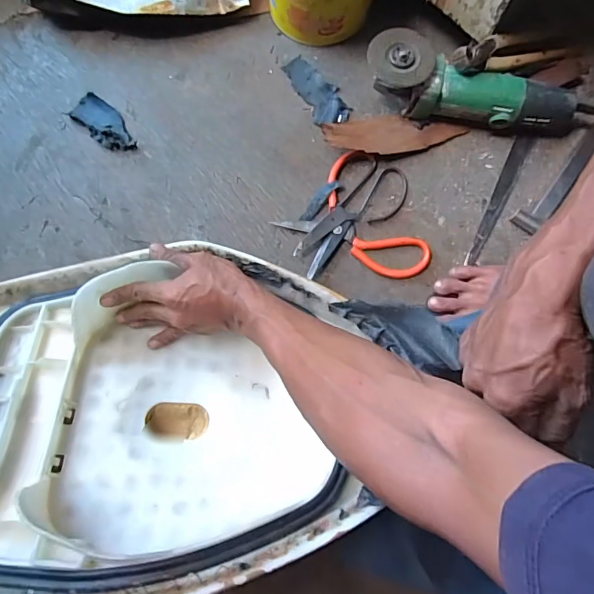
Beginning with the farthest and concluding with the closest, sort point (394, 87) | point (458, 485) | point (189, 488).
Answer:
1. point (394, 87)
2. point (189, 488)
3. point (458, 485)

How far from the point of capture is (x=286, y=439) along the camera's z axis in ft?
1.59

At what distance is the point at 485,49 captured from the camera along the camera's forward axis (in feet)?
1.77

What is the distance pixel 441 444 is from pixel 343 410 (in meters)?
0.07

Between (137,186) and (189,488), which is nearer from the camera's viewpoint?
(189,488)

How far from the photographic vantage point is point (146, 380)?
1.640 feet

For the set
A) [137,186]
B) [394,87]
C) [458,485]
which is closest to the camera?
[458,485]

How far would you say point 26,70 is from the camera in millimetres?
600

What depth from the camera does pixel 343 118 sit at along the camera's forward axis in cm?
60.4

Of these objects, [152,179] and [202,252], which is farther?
[152,179]

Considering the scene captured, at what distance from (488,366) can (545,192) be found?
355 millimetres

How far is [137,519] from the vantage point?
426 millimetres

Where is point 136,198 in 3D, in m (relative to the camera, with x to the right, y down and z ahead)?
(-0.217, -0.133, 0.587)

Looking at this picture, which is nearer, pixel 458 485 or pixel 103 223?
pixel 458 485

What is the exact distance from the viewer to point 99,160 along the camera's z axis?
23.13 inches

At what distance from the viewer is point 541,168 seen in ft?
1.98

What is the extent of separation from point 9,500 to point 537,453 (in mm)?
427

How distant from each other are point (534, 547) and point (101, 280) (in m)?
0.41

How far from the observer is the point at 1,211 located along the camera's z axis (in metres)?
0.58

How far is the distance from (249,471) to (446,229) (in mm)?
374

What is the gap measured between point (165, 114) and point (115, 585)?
0.53 metres

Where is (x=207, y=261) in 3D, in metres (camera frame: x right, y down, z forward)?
(-0.094, -0.038, 0.466)

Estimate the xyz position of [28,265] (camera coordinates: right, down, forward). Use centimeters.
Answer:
(-35.1, -4.2, 56.5)
